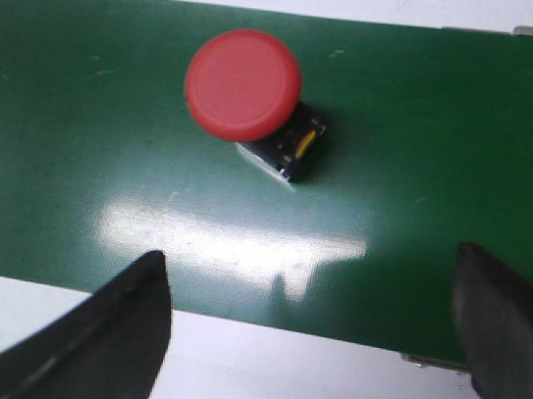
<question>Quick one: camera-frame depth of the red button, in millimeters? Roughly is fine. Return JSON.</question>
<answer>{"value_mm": 151}</answer>
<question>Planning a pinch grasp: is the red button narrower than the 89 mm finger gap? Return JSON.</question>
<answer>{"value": true}</answer>
